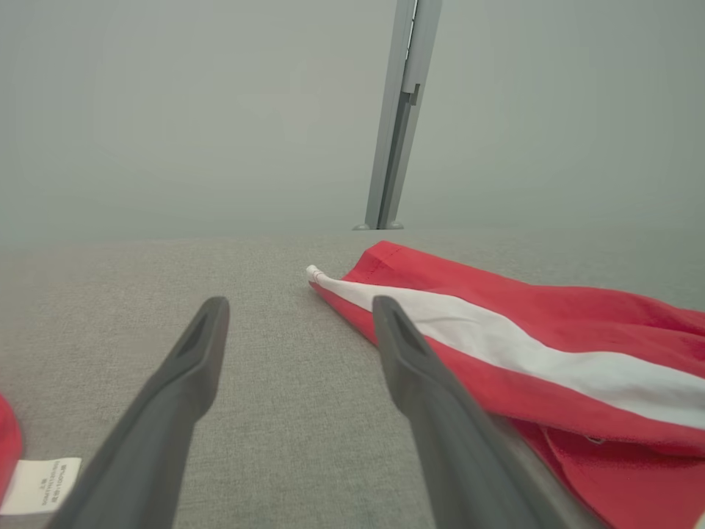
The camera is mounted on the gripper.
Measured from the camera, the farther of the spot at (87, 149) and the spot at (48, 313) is the spot at (87, 149).
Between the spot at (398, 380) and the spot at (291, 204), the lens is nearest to the spot at (398, 380).
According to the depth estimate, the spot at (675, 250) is 50 centimetres from the camera.
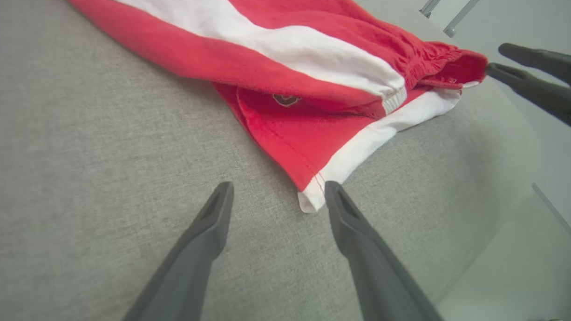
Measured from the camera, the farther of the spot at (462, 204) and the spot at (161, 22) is the spot at (462, 204).
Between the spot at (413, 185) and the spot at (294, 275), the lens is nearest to the spot at (294, 275).
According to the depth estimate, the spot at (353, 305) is 13 centimetres from the camera.
